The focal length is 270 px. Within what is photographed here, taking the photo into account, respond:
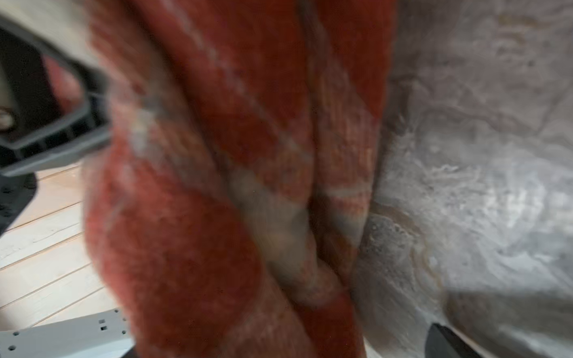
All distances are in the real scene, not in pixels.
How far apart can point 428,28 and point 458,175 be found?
0.121 ft

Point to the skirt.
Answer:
(223,161)

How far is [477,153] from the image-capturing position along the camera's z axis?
6.7cm

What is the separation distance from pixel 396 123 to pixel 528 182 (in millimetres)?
37

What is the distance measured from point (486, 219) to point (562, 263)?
0.059ft

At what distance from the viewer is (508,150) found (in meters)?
0.06

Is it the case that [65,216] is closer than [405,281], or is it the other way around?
[405,281]

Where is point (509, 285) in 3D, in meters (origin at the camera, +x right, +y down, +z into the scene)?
(0.064, 0.028, 0.072)

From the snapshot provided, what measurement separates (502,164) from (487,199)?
0.01 metres

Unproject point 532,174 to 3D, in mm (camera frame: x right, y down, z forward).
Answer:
(57, -1, 59)

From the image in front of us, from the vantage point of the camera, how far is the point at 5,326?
57.2 cm

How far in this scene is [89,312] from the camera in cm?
64.4

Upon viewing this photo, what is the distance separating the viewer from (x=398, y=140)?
0.281ft

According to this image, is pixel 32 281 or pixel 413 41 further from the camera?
pixel 32 281

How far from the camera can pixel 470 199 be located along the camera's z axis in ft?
0.24

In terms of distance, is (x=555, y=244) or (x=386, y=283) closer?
(x=555, y=244)

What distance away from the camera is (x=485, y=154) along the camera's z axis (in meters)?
0.07

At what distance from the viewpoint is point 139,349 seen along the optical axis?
62 millimetres
